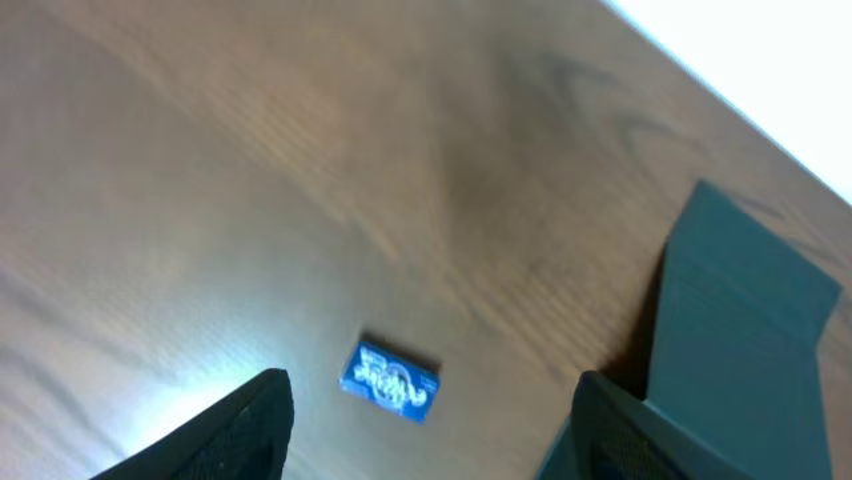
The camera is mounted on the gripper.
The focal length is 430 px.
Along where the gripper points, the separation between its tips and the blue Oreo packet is 193 mm.
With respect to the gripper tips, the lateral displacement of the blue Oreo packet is 37 mm to the left.
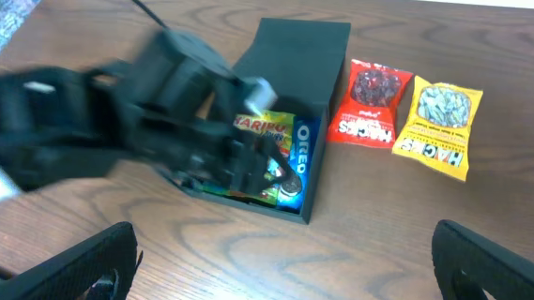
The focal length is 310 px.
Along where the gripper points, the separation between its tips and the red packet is 406 mm.
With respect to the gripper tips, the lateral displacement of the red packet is 138 mm to the right.
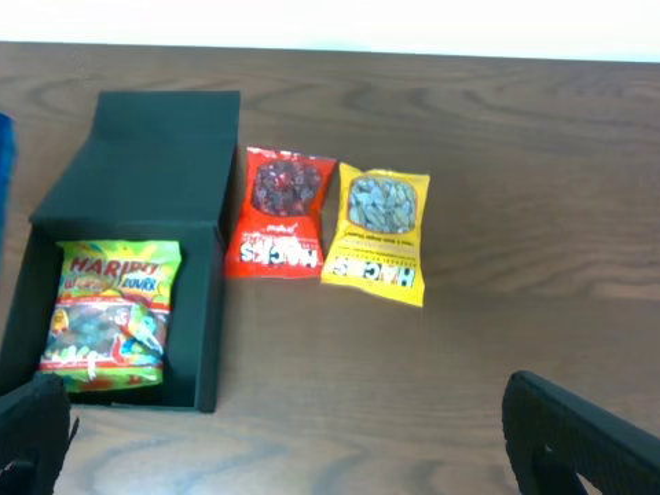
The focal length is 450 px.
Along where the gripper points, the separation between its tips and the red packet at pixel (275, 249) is 388 mm.
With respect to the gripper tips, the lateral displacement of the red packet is 7 mm to the left.
